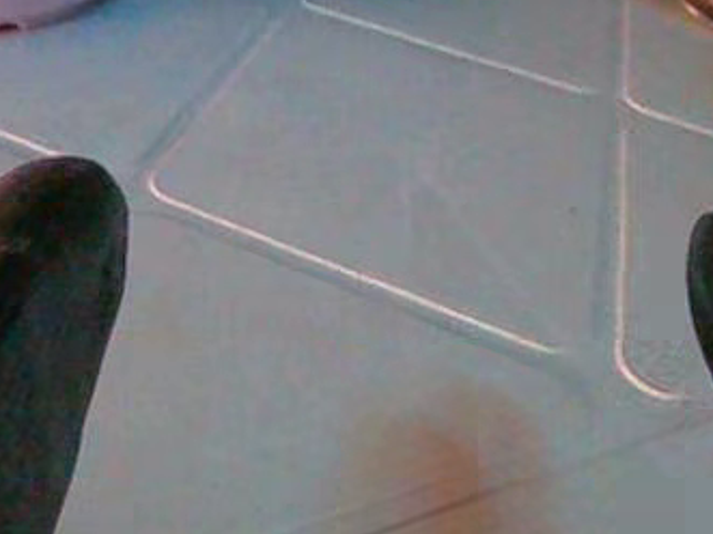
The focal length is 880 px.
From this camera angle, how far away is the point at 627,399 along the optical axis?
16.1 centimetres

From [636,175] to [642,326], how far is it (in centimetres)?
5.4

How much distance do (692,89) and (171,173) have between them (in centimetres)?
15.3

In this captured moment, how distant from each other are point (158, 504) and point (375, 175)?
0.10 metres

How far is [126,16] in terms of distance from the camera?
9.89 inches

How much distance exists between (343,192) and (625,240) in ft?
0.21

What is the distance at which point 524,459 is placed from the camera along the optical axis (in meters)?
0.15

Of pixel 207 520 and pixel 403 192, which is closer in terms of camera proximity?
pixel 207 520

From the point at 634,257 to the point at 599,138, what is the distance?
47 mm

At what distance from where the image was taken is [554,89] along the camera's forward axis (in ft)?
0.80

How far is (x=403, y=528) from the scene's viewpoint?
0.14 metres

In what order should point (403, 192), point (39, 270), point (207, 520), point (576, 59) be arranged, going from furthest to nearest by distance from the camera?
point (576, 59)
point (403, 192)
point (207, 520)
point (39, 270)

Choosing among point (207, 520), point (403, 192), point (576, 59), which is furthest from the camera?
point (576, 59)

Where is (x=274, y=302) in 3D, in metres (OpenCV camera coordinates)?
(-0.016, 0.006, 0.168)

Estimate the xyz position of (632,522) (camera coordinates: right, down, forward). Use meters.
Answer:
(0.043, 0.039, 0.142)

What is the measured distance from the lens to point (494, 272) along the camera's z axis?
18.2 centimetres

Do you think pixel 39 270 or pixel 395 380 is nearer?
pixel 39 270

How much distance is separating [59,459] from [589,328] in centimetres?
11.5

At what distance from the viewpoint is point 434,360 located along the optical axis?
162 millimetres

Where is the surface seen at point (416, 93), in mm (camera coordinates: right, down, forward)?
(16, -47, 234)

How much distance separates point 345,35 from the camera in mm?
256

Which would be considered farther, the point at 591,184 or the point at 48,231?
the point at 591,184

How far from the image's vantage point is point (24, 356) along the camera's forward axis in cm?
7.1
